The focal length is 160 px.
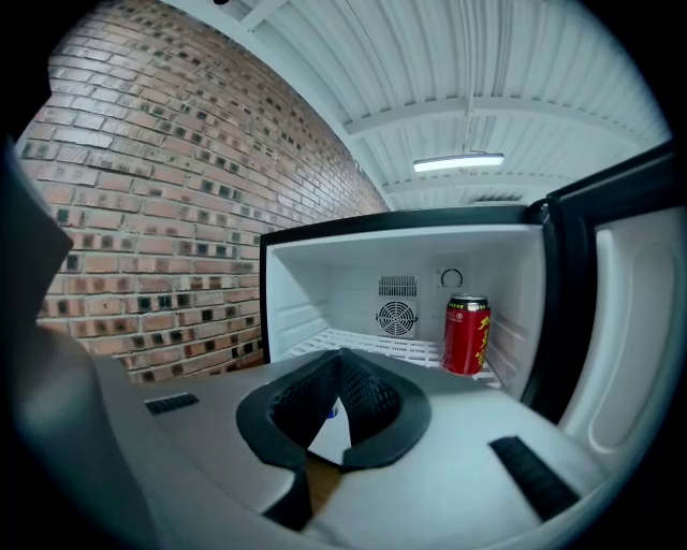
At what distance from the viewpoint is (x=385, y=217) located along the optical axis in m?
0.176

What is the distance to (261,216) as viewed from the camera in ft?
2.241

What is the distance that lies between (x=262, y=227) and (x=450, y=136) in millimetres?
2337

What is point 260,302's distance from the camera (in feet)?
0.888

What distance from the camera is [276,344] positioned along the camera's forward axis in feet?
0.875

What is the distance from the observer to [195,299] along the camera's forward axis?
1.475 ft

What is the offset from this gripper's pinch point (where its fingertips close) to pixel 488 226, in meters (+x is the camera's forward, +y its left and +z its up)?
(0.021, -0.154, 0.099)

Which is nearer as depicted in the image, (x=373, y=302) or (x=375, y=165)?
(x=373, y=302)

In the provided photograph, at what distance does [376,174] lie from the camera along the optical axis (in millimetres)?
2369

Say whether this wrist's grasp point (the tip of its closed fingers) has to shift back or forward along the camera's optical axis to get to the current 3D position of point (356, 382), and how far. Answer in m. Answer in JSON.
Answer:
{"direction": "back", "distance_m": 0.022}

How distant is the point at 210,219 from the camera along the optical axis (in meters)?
0.489

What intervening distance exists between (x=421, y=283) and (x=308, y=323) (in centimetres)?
26.7

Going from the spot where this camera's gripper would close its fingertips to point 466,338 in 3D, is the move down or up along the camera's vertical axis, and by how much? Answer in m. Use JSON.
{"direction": "down", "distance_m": 0.037}

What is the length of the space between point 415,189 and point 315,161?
2312mm

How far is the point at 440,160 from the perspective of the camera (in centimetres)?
146.2

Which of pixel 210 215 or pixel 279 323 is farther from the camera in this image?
pixel 210 215

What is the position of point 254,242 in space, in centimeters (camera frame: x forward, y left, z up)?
(66.5, 39.3, 13.1)

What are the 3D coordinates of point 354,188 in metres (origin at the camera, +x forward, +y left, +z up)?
(1.549, -0.119, 0.849)

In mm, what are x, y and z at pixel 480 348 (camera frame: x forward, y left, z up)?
(167, -185, -104)

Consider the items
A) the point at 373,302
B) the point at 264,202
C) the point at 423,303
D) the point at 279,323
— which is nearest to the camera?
the point at 279,323

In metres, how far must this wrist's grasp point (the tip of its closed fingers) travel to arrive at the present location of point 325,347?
0.247

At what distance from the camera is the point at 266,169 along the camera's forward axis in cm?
67.8

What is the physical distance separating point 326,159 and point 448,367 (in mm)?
1397

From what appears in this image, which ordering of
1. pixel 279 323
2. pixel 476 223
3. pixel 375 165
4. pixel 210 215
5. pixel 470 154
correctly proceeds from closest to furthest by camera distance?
pixel 476 223, pixel 279 323, pixel 210 215, pixel 470 154, pixel 375 165

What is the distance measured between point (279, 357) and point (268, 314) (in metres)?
0.088

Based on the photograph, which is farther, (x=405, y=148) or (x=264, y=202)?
(x=405, y=148)

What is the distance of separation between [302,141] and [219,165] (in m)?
0.615
